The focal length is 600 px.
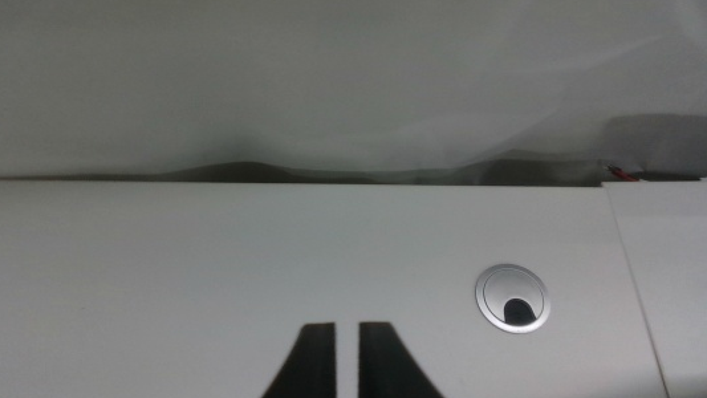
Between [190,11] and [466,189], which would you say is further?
[466,189]

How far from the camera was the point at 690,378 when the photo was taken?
0.459m

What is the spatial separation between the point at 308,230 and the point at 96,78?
0.188m

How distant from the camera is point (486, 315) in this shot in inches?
17.90

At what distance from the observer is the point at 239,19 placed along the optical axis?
0.348 metres

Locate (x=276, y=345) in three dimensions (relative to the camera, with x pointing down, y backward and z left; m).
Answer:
(0.104, -0.421, 0.055)

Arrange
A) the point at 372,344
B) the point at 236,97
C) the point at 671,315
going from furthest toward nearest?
the point at 671,315
the point at 236,97
the point at 372,344

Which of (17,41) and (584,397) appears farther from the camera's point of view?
(584,397)

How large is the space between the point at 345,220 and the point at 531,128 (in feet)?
0.567

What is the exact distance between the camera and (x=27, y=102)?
1.272 ft

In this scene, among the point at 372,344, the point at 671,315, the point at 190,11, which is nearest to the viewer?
the point at 372,344

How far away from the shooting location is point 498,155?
539 millimetres

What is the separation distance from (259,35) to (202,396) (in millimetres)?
238

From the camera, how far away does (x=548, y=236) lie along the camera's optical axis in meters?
0.498

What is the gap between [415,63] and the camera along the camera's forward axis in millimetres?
408

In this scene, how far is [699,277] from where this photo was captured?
50.6cm

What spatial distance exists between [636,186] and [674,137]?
0.195ft

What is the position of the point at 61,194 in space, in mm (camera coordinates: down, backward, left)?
(-4, -454, 226)

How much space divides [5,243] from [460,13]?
0.357 m

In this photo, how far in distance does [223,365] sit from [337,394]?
8.1 centimetres

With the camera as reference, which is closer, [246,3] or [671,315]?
[246,3]

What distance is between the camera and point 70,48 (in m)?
0.349

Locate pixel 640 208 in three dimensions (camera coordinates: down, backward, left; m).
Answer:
(0.009, -0.531, -0.244)
